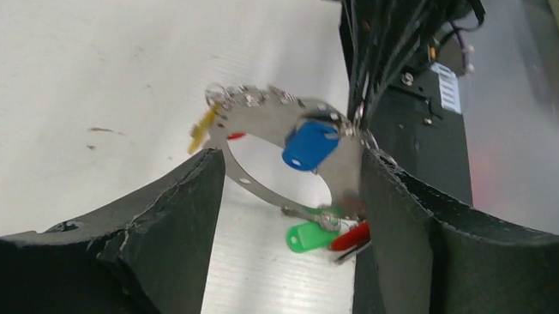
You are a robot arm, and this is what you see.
To align with the stationary gripper, must the blue-tagged key move right? -> no
Is the green tag located up or down from the blue-tagged key, as seen in the picture? -> down
Would translating the gripper in the image's +x direction increase its horizontal distance from the green tag? -> no
